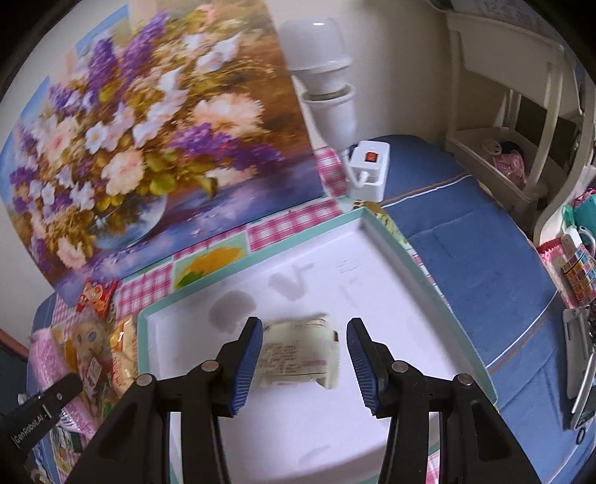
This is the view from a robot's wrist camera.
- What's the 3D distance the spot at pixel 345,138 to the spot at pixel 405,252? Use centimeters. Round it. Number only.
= 11
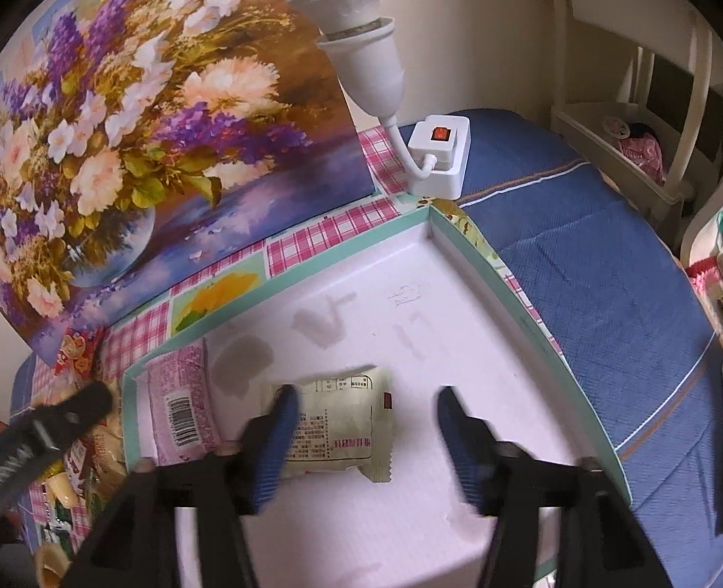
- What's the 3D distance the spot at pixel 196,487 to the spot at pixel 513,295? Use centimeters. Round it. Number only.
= 17
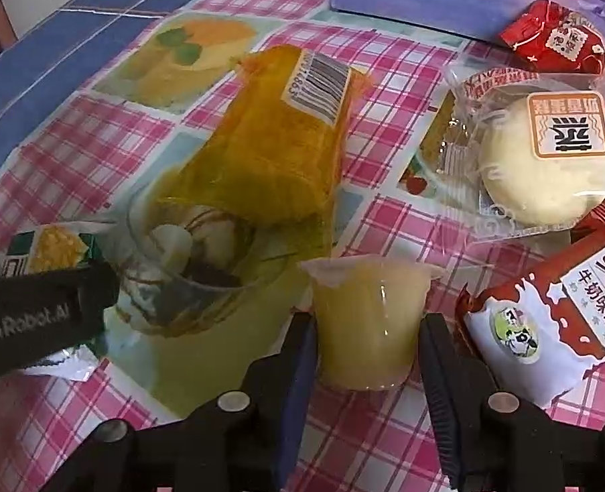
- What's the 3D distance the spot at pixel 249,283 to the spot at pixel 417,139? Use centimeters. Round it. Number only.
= 10
